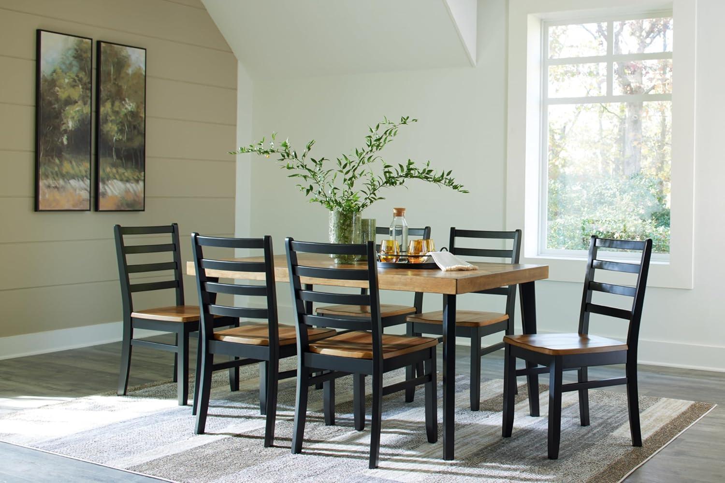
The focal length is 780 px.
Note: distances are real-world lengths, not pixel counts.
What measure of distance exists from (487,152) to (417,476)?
10.5 ft

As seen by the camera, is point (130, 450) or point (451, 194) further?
point (451, 194)

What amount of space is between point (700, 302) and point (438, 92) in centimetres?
232

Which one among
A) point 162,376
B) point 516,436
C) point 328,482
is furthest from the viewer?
point 162,376

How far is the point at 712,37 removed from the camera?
15.7ft

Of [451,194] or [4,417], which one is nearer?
[4,417]

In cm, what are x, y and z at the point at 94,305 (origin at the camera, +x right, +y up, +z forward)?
(-191, -46, 557)

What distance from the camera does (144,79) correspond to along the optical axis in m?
5.76

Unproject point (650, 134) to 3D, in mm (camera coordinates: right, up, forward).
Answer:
(1925, 716, 5211)

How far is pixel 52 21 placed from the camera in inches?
204

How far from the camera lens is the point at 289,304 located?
654cm

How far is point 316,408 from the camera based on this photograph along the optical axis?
3.82 m

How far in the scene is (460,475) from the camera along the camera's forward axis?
2865 millimetres

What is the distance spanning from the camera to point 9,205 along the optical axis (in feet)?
16.4

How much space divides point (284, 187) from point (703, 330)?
339 centimetres

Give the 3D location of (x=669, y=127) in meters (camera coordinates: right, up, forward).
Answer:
(2.03, 0.75, 5.15)

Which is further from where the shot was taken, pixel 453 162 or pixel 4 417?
pixel 453 162

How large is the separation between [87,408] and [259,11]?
340 centimetres

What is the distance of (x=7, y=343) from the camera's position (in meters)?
5.02

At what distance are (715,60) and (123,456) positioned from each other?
4044 mm

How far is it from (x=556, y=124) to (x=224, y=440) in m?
3.42

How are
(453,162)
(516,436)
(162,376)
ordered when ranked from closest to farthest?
1. (516,436)
2. (162,376)
3. (453,162)

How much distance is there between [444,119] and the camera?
18.9ft
